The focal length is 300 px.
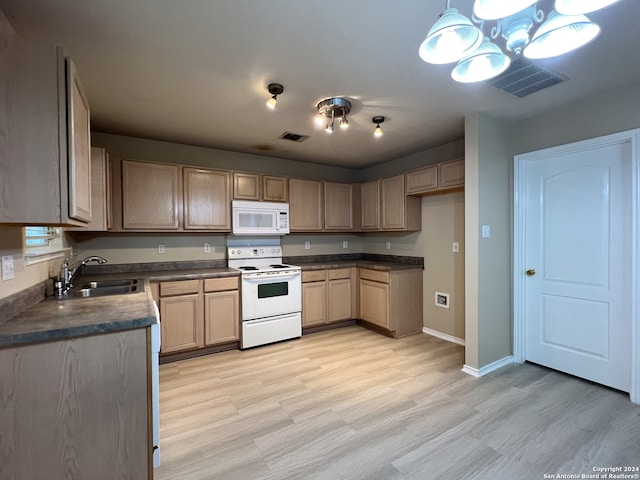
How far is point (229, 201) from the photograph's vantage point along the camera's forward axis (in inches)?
142

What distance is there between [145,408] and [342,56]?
2.22m

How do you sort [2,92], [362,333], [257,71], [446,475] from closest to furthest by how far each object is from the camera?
1. [2,92]
2. [446,475]
3. [257,71]
4. [362,333]

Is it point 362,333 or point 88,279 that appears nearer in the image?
point 88,279

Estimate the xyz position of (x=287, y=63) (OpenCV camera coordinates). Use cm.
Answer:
(-21, -113, 192)

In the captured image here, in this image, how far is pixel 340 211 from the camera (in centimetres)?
446

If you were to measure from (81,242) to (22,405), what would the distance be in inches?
95.4

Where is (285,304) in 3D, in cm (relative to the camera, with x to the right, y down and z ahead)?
(-42, 78, 363)

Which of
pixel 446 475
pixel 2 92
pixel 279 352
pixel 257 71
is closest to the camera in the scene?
pixel 2 92

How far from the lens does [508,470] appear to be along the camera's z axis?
1.63m

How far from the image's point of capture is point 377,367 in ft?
9.60

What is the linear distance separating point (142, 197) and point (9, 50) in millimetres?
2062

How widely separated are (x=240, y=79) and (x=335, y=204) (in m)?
2.52

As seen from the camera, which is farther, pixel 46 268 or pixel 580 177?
pixel 580 177

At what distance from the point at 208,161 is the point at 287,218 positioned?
3.99 ft

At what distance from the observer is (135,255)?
133 inches

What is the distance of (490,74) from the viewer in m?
1.45

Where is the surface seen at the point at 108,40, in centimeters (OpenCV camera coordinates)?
(-118, -111, 166)

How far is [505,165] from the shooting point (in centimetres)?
295

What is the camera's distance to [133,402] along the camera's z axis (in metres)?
1.41

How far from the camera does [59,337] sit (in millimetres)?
1259

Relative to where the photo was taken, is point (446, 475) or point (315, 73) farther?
point (315, 73)

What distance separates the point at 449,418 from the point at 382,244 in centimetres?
280
